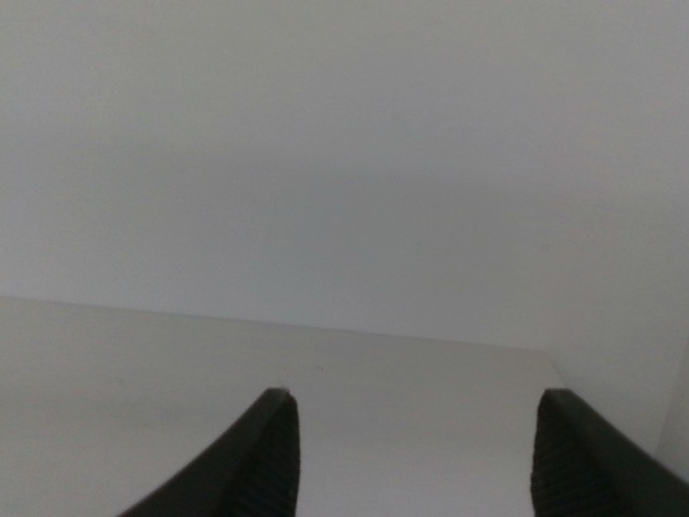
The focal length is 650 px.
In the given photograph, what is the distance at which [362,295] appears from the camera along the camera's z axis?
26.03 inches

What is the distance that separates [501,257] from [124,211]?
1.235ft

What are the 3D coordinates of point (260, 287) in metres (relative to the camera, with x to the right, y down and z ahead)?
(-0.086, 0.030, 0.669)

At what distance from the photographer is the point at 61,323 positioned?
64.5 cm

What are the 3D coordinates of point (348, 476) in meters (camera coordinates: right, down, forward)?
(0.003, 0.150, 0.447)

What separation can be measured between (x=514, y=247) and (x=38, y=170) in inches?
18.53

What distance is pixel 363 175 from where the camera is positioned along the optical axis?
0.621m

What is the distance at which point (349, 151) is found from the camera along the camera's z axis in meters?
0.614

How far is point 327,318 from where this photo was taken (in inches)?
26.49

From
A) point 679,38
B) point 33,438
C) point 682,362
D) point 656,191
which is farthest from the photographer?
point 682,362

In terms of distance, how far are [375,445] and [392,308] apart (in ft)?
0.665

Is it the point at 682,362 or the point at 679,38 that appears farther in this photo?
the point at 682,362

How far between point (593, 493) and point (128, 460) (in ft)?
1.354

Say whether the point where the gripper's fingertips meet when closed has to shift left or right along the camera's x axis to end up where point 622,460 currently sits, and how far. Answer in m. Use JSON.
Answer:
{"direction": "right", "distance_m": 0.025}

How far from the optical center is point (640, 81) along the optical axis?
575mm

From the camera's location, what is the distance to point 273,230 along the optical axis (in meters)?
0.647

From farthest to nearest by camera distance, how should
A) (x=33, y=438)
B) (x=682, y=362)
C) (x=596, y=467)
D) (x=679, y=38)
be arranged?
1. (x=682, y=362)
2. (x=679, y=38)
3. (x=33, y=438)
4. (x=596, y=467)

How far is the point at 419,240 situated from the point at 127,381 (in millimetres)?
295

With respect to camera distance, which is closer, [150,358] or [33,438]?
[33,438]

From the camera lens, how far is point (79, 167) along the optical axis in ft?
2.112

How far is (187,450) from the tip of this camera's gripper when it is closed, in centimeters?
37.9

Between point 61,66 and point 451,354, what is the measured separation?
45.7cm

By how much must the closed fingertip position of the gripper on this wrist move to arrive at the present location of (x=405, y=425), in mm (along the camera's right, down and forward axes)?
(35, 100, 394)

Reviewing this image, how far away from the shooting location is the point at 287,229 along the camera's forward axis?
645mm

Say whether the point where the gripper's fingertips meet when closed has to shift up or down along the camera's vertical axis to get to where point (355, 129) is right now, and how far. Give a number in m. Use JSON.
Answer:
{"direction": "up", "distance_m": 0.153}

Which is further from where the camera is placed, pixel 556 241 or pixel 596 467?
pixel 556 241

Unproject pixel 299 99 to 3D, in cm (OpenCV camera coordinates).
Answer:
(-4.2, -14.6, 60.3)
